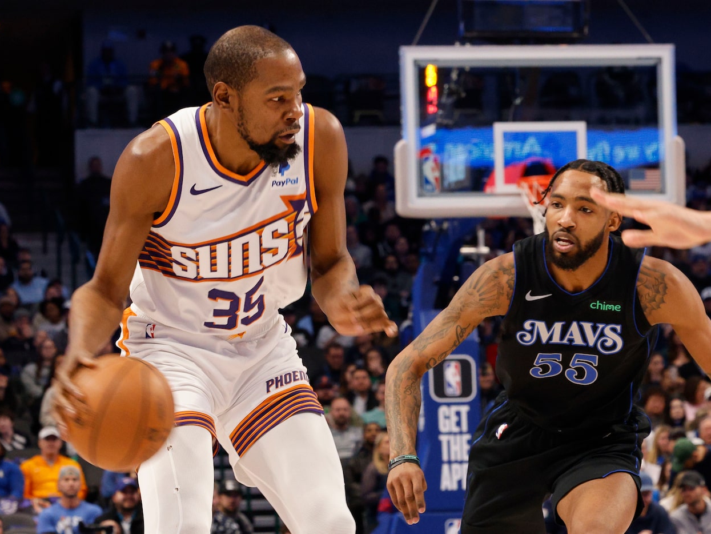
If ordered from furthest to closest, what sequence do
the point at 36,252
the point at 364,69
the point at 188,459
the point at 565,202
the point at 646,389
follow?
the point at 364,69, the point at 36,252, the point at 646,389, the point at 565,202, the point at 188,459

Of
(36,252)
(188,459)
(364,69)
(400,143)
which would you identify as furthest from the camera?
(364,69)

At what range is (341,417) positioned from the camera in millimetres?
18734

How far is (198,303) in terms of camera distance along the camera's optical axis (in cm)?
727

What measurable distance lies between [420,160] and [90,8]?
63.5 ft

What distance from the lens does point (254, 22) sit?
3506cm

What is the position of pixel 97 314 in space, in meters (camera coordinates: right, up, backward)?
(-0.86, -0.16, -6.85)

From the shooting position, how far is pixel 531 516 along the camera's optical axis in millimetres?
8455

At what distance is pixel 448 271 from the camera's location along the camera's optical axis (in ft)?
57.4

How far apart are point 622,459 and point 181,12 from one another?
2749 cm

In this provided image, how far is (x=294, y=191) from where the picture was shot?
725cm

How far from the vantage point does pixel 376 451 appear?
17.4 m

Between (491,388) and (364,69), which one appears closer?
(491,388)

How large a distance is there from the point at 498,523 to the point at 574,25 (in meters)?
9.32

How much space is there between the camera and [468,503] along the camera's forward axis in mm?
8728

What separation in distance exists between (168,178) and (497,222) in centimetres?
2005

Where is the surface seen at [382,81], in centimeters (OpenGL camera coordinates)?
(41, 280, -3116)

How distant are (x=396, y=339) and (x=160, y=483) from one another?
643 inches

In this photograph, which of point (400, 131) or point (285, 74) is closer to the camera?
point (285, 74)

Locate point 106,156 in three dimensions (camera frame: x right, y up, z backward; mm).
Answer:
(-3718, 1650, -30740)

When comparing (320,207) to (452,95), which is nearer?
(320,207)

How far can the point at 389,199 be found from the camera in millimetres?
28939

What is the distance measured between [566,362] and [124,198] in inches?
88.9
